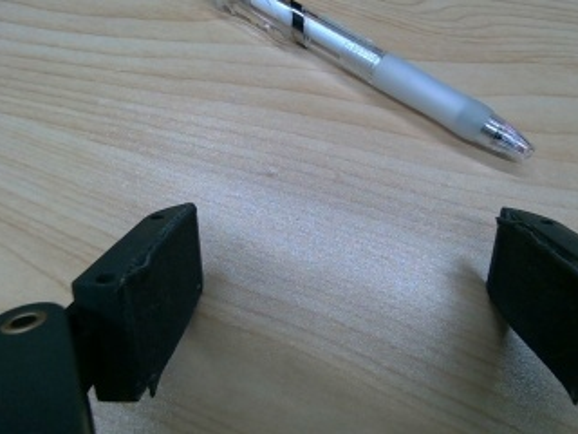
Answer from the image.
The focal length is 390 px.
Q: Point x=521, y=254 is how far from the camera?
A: About 0.077 m
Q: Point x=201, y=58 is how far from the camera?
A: About 0.144 m
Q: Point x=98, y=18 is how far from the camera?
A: About 0.157 m
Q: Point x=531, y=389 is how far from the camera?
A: About 0.089 m
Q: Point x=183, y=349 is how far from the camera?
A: About 0.098 m
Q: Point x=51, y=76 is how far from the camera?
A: About 0.143 m
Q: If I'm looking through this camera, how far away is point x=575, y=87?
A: About 0.131 m
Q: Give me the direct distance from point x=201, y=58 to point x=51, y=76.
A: About 0.053 m
